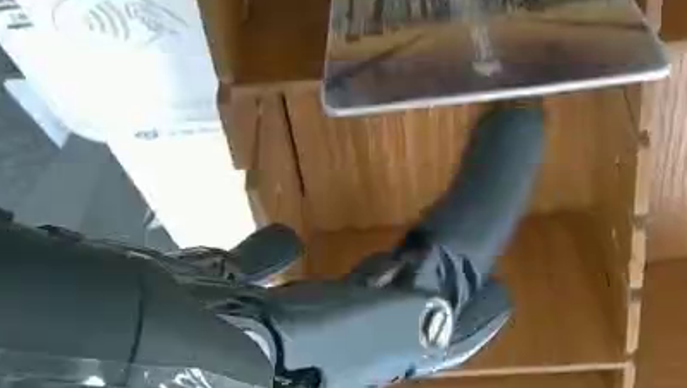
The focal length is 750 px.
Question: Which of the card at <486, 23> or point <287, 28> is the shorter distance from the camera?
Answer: The card at <486, 23> is in front.

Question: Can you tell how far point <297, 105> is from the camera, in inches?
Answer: Estimated at 8.8 inches.

